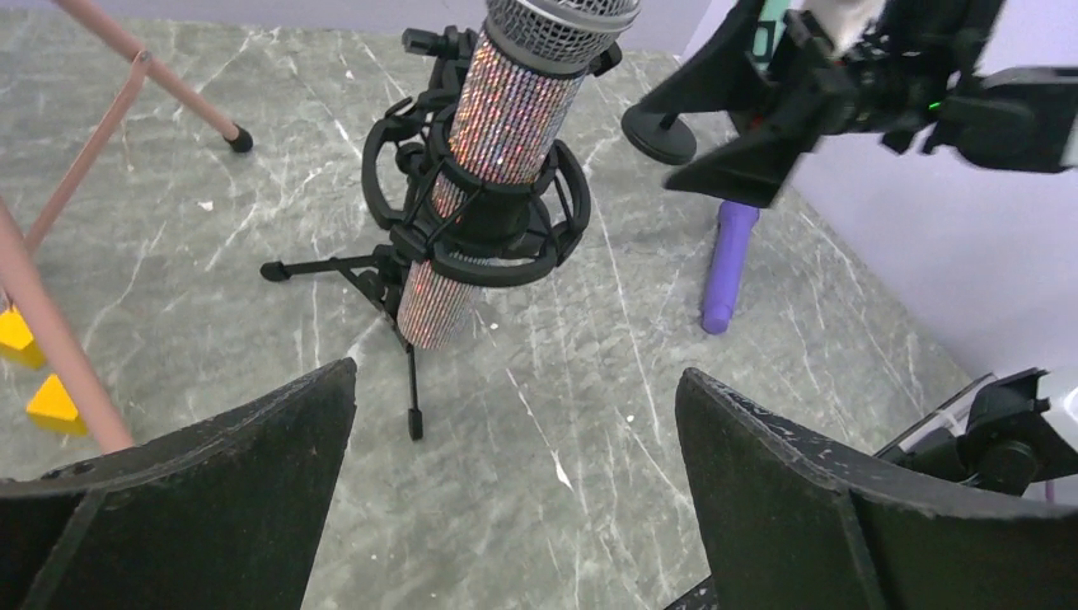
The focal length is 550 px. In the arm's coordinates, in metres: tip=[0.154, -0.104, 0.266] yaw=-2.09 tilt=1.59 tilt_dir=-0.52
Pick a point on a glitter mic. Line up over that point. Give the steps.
Glitter mic: at (481, 235)
Where the gripper would land: (377, 588)
Error right in the image: about -0.006 m, after correcting for the viewing angle (in raw pixels, the point is right of the landing spot)
Error up in the image: about 0.087 m
Image right, in the arm's axes = (cos(yaw), sin(yaw)) = (cos(-2.09), sin(-2.09)) = (-0.496, -0.868)
Image up, in the arm's axes = (-sin(yaw), cos(yaw)) = (0.868, -0.496)
Move = error right * image right + error up * image up = -0.006 * (-0.496, -0.868) + 0.087 * (0.868, -0.496) = (0.078, -0.038) m
Target = tip + move = (0.154, -0.104) + (0.078, -0.038) = (0.232, -0.142) m
Length of the move = sqrt(0.078^2 + (-0.038)^2) = 0.087 m
Lined up to begin with (within 0.02 m)? 0.087 >= 0.02, so no
